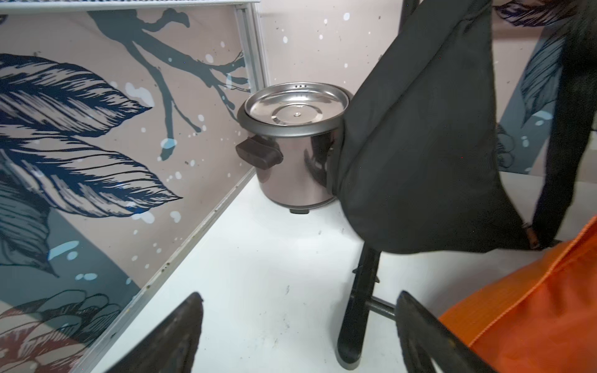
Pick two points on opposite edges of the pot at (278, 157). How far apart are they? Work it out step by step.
True size ≈ 23.0 cm
Edges: (277, 203), (298, 82)
Size in the image = sqrt((298 - 277)^2 + (203 - 82)^2) = 123 px
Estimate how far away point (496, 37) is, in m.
0.377
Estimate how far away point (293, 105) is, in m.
0.399
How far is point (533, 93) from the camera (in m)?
0.397
